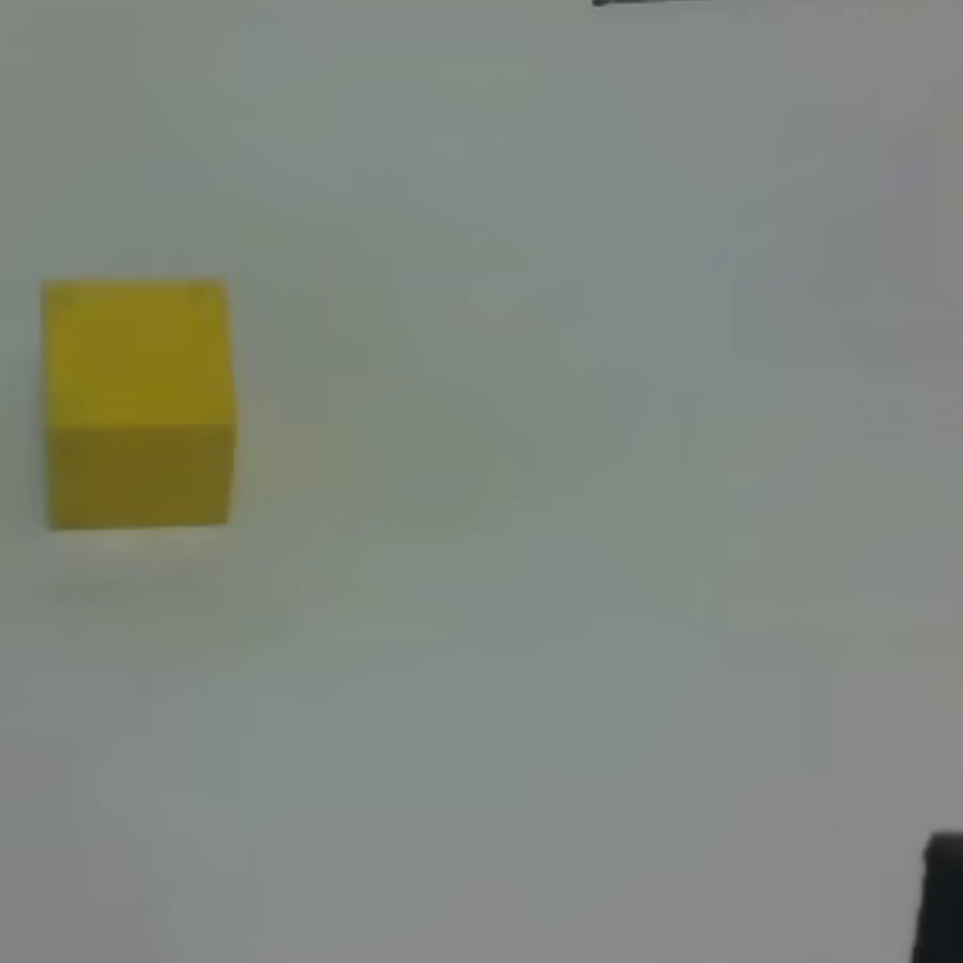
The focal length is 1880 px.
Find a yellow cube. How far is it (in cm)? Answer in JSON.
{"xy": [135, 353], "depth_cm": 40.0}
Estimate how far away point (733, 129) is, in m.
0.52
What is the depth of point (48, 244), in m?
0.47
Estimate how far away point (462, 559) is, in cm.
42.6
